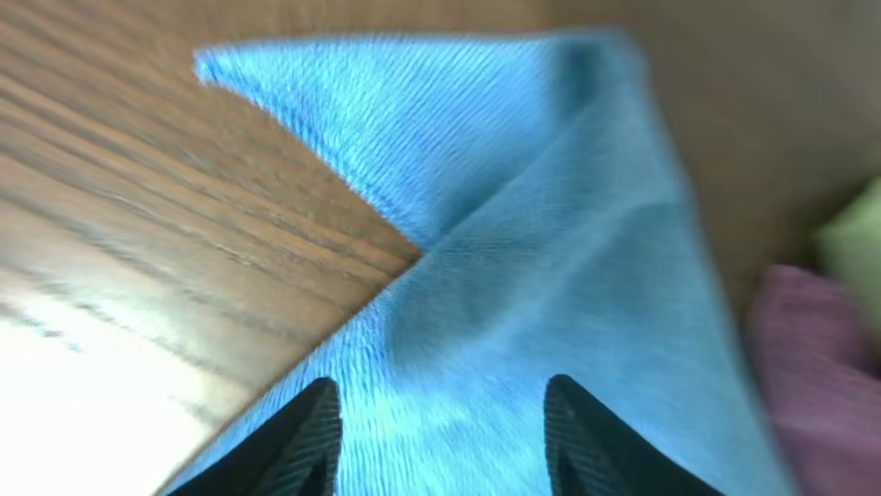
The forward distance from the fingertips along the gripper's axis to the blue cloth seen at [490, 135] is 8 centimeters.
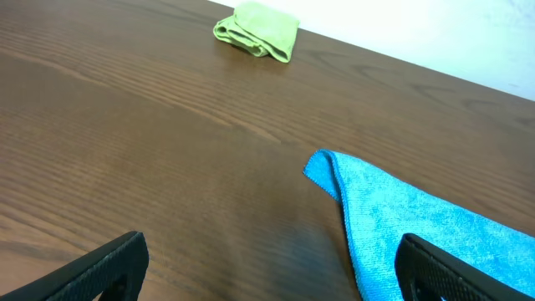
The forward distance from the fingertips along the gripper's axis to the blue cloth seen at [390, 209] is 14 centimeters.
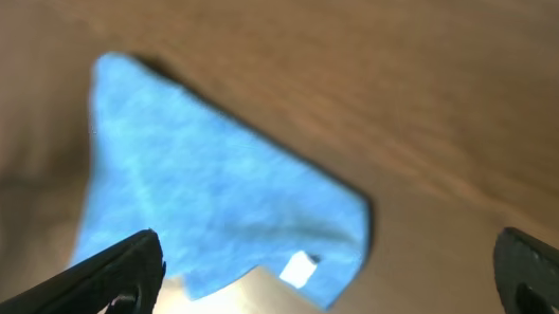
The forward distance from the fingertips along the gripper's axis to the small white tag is 17 centimeters.
